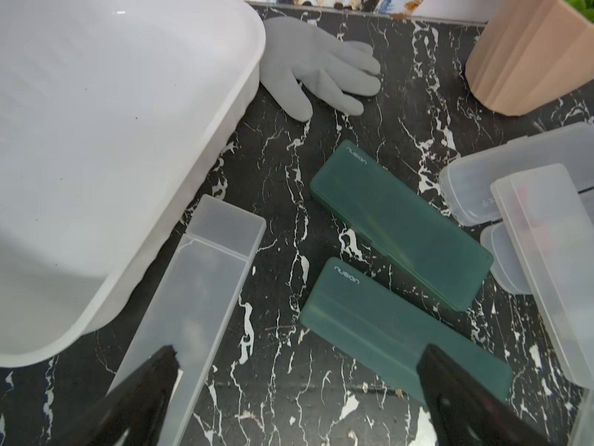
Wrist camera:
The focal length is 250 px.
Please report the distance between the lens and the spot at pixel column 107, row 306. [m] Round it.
Looks like 0.21 meters.
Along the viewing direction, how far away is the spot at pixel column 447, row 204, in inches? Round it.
Its depth is about 11 inches.
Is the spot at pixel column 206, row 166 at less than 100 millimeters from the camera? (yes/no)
no
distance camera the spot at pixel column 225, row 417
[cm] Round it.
Maybe 23 centimeters.
